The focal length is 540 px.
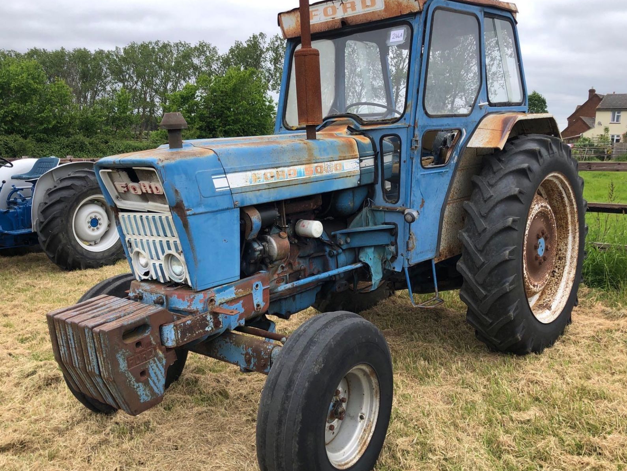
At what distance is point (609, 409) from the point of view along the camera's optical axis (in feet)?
9.68

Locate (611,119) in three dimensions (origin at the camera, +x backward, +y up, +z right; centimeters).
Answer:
(-4872, 1034, 2669)

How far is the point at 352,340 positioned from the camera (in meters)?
2.41

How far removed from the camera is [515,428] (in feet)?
9.26

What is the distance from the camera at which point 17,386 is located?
3592 mm

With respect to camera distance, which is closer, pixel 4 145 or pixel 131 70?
pixel 4 145

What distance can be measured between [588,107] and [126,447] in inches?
2434

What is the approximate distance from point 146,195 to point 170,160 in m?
0.35

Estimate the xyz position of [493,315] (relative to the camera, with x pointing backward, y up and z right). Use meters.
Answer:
(-3.42, -0.50, 1.13)

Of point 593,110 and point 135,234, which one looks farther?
point 593,110

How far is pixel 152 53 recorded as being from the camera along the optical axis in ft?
160

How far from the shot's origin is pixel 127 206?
281cm

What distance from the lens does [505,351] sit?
374 cm

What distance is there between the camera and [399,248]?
3.32 m

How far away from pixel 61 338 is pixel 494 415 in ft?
7.31

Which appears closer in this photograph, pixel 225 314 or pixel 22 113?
pixel 225 314

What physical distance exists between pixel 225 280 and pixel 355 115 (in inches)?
56.7

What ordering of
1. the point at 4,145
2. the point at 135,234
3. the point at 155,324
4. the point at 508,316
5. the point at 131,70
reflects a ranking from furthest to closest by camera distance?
the point at 131,70 → the point at 4,145 → the point at 508,316 → the point at 135,234 → the point at 155,324

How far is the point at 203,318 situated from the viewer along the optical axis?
99.6 inches

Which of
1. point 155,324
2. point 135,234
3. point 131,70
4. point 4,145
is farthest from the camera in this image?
point 131,70

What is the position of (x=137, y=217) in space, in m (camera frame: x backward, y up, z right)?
(-2.76, 0.09, -0.89)

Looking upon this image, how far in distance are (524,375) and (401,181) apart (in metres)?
1.45

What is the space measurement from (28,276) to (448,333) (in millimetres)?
5120
